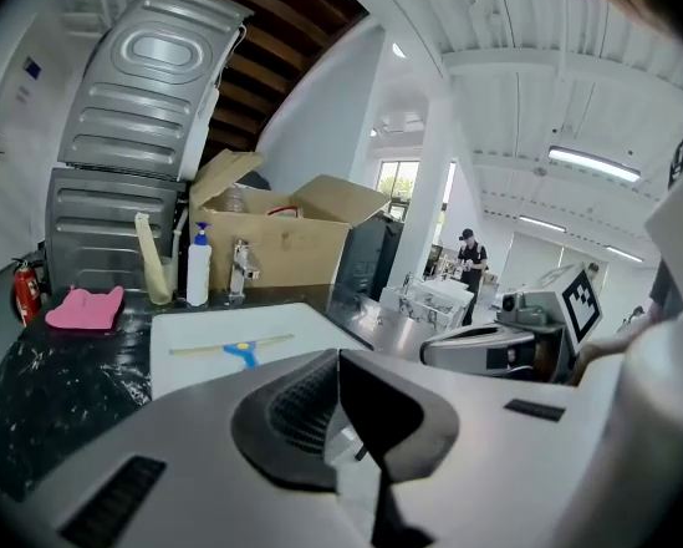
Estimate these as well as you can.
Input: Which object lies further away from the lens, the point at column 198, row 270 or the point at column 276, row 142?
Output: The point at column 276, row 142
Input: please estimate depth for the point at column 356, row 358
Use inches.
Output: ~3.9 inches
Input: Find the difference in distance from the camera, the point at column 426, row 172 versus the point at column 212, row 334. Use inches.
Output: ~42.0 inches
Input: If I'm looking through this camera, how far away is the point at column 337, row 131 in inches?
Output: ~40.4 inches
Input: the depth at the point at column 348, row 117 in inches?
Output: ~37.9 inches
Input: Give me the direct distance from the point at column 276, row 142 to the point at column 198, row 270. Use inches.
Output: ~72.4 inches
